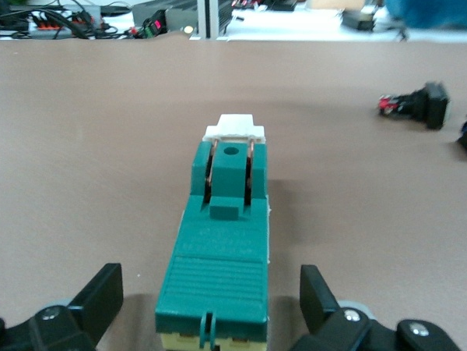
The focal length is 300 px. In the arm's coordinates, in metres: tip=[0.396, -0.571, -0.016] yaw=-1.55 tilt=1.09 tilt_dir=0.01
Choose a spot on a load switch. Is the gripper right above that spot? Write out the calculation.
Load switch: at (219, 257)
Spot straight below the gripper: (211, 281)
Offset right in the image ≈ 0.006 m
Offset up in the image ≈ -0.015 m, after correcting for the viewing angle (in raw pixels, the point is above the landing spot)
Image right, in the arm's axes = (cos(yaw), sin(yaw)) = (cos(-1.55), sin(-1.55)) = (0.021, -1.000)
Image up, in the arm's axes = (-sin(yaw), cos(yaw)) = (1.000, 0.021)
Move = offset right × image right + offset up × image up = 0.006 × (0.021, -1.000) + (-0.015) × (1.000, 0.021) = (-0.015, -0.006) m
New position = tip + move = (0.396, -0.571) + (-0.015, -0.006) = (0.381, -0.577) m
Length of the move = √((-0.015)² + (-0.006)²) = 0.016 m
Lined up (within 0.02 m)? 0.016 < 0.02, so yes
